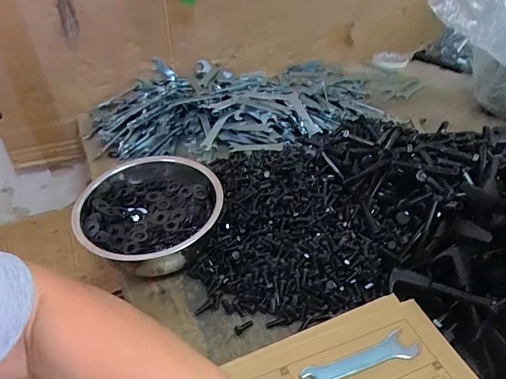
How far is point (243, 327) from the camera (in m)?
0.404
